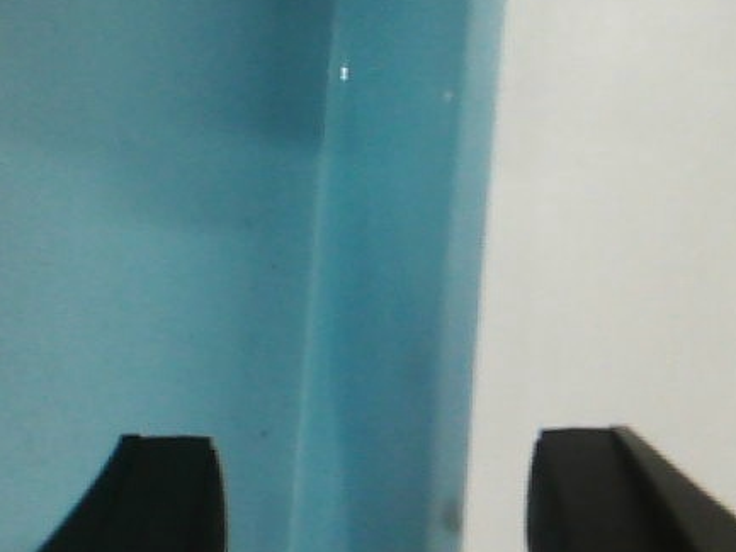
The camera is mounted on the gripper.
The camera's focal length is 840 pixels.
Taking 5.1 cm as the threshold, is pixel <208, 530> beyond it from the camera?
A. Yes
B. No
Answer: A. Yes
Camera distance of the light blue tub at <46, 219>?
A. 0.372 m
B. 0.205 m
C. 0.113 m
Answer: B. 0.205 m
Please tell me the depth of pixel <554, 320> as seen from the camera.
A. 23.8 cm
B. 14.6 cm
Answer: A. 23.8 cm
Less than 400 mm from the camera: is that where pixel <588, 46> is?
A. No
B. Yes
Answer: B. Yes
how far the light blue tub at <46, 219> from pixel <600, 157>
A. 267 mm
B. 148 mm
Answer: B. 148 mm
